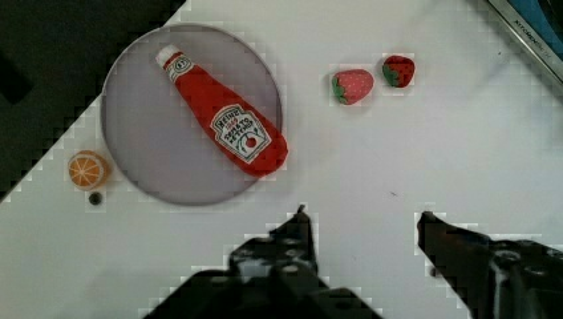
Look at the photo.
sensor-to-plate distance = 53 cm
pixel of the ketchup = column 226, row 113
